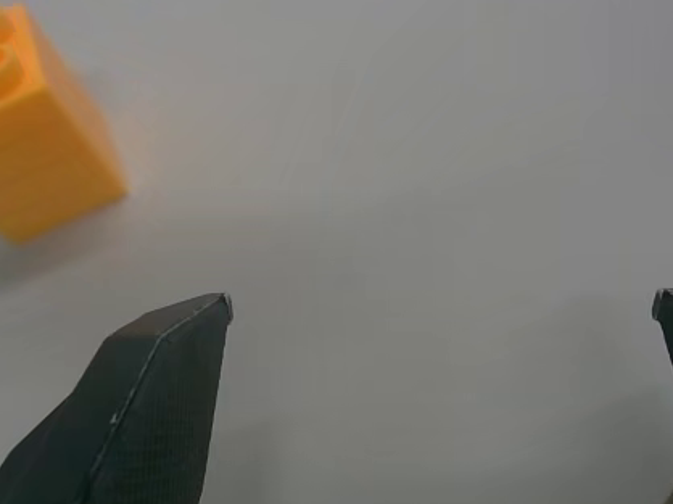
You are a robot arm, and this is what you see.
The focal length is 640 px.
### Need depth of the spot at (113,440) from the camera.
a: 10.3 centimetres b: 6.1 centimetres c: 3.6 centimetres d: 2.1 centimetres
b

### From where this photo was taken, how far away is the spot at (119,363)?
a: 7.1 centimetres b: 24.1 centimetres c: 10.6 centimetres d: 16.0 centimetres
a

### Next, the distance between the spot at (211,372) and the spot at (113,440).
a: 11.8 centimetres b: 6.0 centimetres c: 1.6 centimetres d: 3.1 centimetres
d

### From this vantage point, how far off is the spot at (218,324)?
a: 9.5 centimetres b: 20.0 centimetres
a

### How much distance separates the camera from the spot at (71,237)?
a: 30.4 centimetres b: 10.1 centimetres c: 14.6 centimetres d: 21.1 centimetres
c

